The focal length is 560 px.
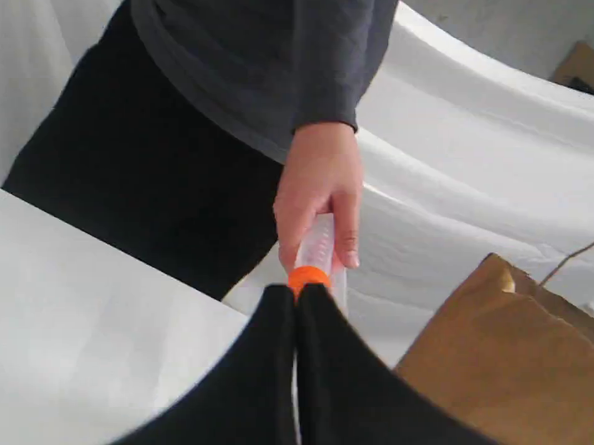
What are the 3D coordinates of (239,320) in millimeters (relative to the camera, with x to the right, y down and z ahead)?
(-73, 124, 726)

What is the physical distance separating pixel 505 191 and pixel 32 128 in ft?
3.368

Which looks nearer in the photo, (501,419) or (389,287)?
(501,419)

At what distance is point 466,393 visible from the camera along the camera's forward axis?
0.425 metres

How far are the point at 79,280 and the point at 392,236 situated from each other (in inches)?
33.49

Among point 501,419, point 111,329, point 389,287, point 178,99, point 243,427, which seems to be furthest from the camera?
point 389,287

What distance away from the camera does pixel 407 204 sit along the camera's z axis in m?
1.271

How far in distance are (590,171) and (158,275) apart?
3.423 feet

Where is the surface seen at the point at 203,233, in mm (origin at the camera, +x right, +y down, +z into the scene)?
(-129, 15, 772)

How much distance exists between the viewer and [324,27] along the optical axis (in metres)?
0.490

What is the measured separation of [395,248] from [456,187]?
0.696 feet

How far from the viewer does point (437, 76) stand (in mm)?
1166

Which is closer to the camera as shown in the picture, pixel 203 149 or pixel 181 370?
pixel 181 370

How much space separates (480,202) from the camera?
125.8 centimetres

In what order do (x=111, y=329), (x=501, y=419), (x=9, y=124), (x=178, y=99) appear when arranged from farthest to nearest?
(x=9, y=124) → (x=178, y=99) → (x=111, y=329) → (x=501, y=419)

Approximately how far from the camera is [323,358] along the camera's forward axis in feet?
0.285

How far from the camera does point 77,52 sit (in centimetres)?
110.1

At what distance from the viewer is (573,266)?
4.534 feet

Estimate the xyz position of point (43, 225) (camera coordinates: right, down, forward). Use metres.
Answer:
(-0.293, 0.003, 0.652)

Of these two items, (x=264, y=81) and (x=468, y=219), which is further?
(x=468, y=219)

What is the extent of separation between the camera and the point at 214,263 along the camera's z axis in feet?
2.618

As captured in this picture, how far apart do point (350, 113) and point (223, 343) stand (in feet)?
1.043

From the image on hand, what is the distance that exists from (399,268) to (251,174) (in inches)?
29.23
